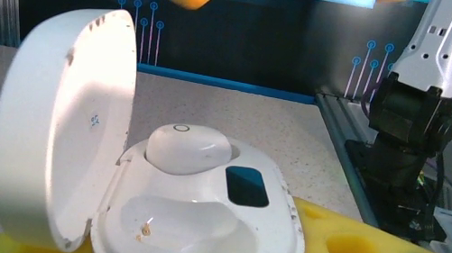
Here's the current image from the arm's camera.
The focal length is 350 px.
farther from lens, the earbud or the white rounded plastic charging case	earbud
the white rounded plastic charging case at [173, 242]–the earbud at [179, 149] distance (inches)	1
